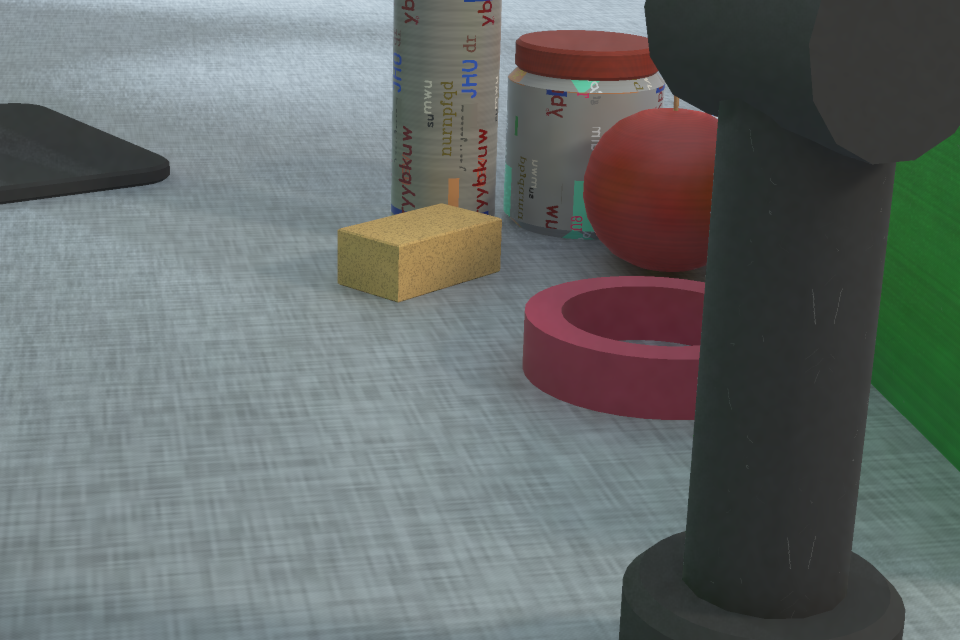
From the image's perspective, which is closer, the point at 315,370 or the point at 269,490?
the point at 269,490

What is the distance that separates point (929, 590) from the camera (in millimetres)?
478

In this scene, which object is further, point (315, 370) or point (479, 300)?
point (479, 300)

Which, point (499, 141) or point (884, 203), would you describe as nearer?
point (884, 203)

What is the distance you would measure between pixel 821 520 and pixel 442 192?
1.440 ft

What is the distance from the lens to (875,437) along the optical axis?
0.590 meters

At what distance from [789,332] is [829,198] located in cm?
3.2

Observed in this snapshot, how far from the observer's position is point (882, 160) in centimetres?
34.4

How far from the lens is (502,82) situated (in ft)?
4.150

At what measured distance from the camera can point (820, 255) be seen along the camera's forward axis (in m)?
0.358

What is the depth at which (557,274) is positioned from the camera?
2.539ft

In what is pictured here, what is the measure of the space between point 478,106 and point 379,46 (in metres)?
0.651

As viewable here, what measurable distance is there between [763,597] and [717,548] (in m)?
0.016

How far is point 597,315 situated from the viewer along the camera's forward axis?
2.217 feet

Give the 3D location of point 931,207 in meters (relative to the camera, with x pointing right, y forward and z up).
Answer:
(0.163, 0.583, 0.041)

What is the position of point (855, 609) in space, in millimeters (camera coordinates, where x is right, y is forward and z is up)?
(91, 392, -70)

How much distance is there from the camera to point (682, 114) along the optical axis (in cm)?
76.1
